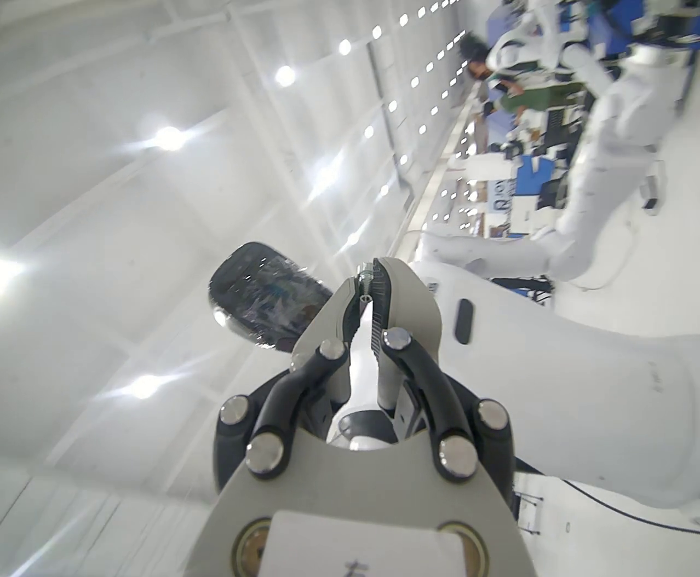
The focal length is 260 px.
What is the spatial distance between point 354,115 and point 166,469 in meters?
6.519

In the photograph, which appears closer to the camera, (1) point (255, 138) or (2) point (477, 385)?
(2) point (477, 385)

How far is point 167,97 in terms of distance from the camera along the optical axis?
9.499ft

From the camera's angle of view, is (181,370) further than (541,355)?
Yes

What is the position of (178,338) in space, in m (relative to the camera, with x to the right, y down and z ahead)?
(-2.295, 0.664, 3.559)

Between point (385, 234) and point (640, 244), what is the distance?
14.616 feet

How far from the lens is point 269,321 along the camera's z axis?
447 millimetres

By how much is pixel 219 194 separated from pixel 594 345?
13.498ft

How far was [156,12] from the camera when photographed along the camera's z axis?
8.404ft

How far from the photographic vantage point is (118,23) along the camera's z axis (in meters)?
2.354

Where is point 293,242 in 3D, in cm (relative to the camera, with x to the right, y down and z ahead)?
(-92.2, -81.6, 454.9)

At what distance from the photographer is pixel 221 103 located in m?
3.301

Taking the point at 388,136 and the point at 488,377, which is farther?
the point at 388,136

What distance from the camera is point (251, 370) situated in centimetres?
431.9

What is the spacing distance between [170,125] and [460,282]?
4.025 m

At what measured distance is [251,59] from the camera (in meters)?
3.281

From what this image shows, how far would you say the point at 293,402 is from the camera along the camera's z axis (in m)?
0.072

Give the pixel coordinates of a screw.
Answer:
(365, 279)
